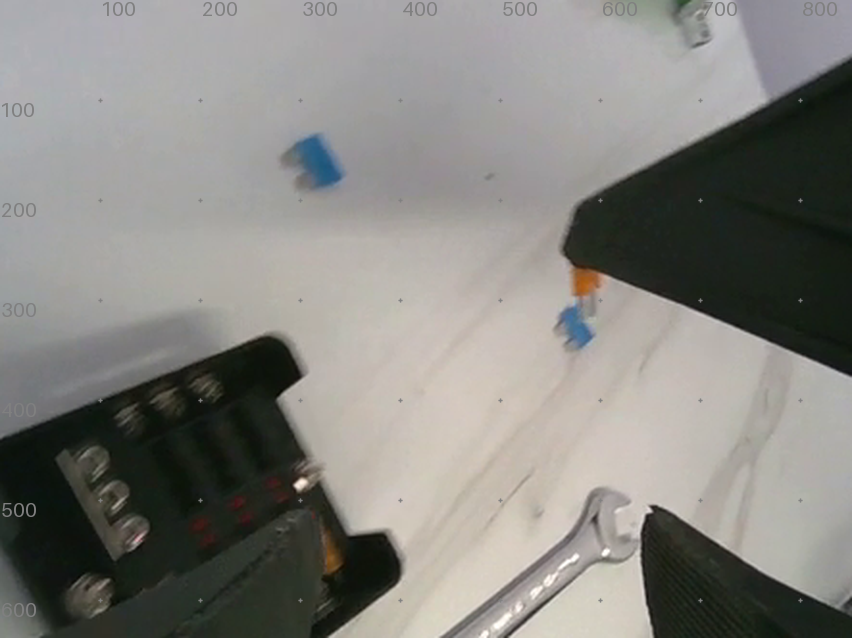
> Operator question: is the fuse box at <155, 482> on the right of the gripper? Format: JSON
{"result": false}
